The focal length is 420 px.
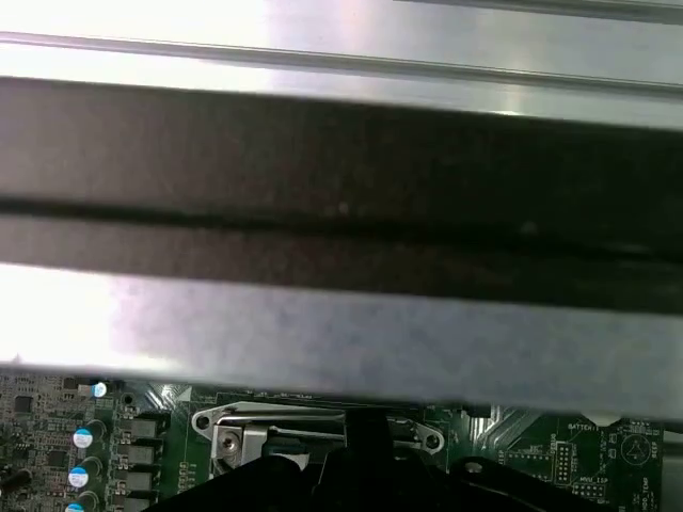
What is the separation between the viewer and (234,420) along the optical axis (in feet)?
0.563

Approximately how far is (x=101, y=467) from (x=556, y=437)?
18.9 centimetres

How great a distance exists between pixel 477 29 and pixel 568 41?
4.4 cm

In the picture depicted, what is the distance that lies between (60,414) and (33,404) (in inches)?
0.47

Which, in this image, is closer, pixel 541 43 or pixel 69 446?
pixel 69 446

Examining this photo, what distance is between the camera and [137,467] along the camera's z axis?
0.170m

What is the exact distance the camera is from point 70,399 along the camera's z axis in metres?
0.175

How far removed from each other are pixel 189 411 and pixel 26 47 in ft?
0.623

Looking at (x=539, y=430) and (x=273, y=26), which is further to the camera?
(x=273, y=26)

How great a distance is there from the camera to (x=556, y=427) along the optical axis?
6.90 inches

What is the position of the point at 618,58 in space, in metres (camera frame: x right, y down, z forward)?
(0.135, -0.099, 0.202)

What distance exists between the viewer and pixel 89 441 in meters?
0.166

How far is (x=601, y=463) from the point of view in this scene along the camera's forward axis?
0.573ft

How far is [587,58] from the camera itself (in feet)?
0.663

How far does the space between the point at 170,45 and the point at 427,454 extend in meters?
0.220

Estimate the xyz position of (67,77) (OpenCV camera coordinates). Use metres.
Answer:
(-0.132, -0.090, 0.203)

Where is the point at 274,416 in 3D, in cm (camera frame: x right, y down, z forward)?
(-2.7, 6.3, 17.2)

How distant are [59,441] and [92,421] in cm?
1.7

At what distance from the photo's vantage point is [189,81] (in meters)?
0.203

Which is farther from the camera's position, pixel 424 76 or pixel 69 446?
pixel 424 76

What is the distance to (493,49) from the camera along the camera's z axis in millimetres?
202
